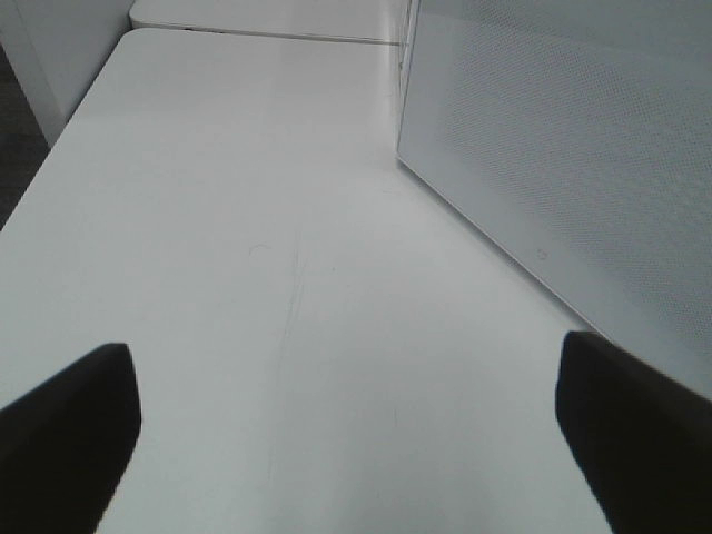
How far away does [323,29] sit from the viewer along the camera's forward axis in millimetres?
724

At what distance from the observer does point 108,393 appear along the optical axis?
0.106 metres

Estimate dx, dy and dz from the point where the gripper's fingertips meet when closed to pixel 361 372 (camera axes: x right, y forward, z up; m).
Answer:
(0.005, 0.278, -0.062)

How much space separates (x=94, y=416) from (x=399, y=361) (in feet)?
1.053

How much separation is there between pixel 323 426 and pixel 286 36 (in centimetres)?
52.1

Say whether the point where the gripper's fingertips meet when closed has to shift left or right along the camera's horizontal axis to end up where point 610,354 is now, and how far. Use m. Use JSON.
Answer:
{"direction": "right", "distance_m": 0.049}

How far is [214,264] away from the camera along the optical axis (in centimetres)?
45.8

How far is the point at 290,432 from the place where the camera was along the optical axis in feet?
1.205

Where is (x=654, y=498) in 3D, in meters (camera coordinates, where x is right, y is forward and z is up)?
(0.048, 0.089, -0.041)

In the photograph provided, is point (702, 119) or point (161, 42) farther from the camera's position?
point (161, 42)

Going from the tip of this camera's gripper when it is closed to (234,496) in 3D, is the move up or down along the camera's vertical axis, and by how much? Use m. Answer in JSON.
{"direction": "down", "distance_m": 0.124}

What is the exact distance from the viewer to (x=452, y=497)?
1.131ft

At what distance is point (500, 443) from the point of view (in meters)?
0.370

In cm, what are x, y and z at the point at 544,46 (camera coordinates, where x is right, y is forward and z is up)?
(12.2, 35.3, 12.5)

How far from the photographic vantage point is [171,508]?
1.094ft

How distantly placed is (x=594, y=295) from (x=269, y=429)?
0.829ft

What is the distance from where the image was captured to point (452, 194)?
1.644ft

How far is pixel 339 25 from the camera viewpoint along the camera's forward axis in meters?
0.735

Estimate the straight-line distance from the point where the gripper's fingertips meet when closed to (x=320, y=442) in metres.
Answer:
0.264

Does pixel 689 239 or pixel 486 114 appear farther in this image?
pixel 486 114

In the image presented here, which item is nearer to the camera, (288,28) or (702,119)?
(702,119)

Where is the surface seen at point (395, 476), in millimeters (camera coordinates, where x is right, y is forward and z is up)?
(27, 351, -149)

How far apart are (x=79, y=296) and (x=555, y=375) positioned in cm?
36.7

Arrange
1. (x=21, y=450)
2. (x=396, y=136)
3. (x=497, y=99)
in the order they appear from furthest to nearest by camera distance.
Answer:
(x=396, y=136) > (x=497, y=99) > (x=21, y=450)

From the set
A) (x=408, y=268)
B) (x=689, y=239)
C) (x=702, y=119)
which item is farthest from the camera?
(x=408, y=268)

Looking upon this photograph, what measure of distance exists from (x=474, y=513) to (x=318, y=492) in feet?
0.316

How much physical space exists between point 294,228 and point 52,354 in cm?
20.9
